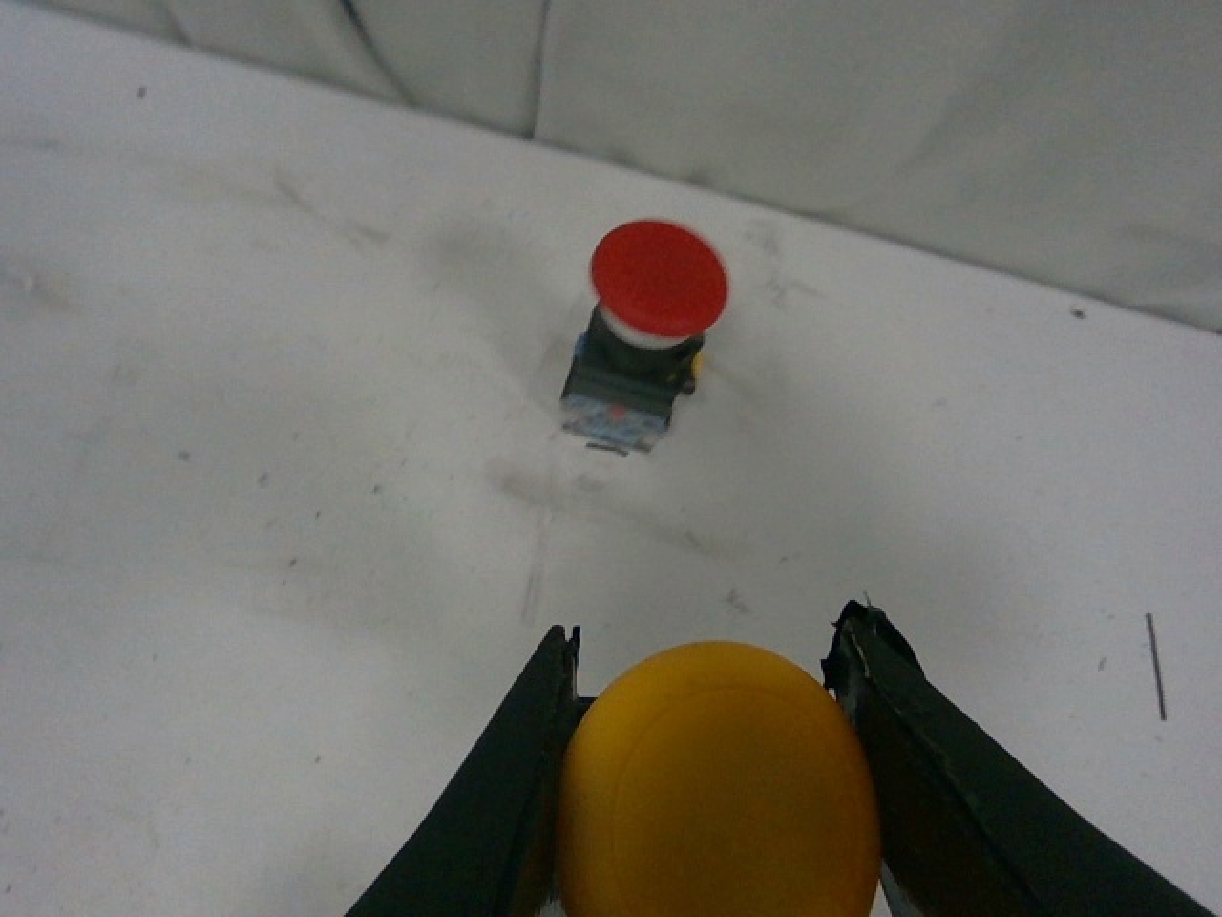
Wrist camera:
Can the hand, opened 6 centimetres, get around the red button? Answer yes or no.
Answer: Yes.
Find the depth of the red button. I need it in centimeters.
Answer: Around 20.3 centimetres.
